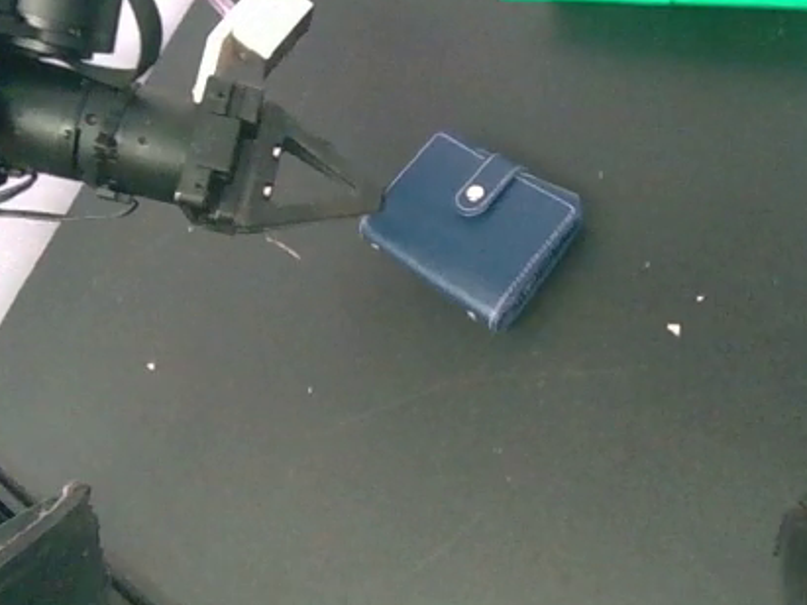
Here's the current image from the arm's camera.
Moving straight along its axis, the tool tip reaches the level of the card holder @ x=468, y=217 after 11.8 inches.
Horizontally, the card holder is offset from the gripper to the right.
